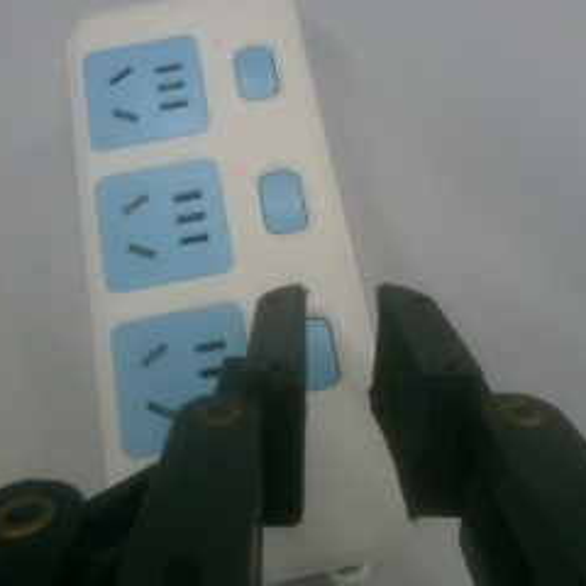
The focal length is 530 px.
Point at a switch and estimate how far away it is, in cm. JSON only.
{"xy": [284, 203], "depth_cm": 14.4}
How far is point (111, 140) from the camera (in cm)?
15.0
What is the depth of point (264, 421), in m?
0.077
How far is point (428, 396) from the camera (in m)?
0.073
